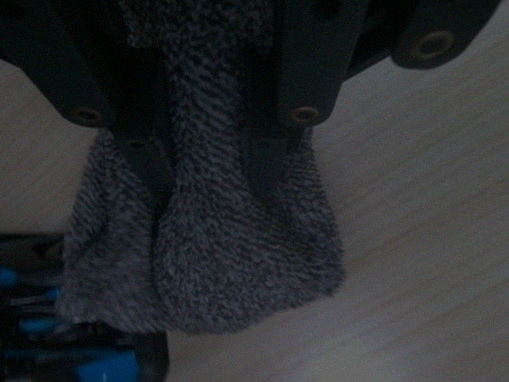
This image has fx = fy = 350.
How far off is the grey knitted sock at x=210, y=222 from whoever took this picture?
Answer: 82 millimetres
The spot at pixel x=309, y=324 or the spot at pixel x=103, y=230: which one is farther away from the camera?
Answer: the spot at pixel x=309, y=324
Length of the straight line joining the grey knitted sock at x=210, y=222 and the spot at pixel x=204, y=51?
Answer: 38 millimetres
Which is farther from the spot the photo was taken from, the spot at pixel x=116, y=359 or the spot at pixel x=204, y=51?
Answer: the spot at pixel x=116, y=359
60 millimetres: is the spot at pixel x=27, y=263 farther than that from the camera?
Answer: yes
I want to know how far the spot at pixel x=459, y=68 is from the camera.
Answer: 120 millimetres
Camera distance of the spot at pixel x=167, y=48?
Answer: 71 millimetres
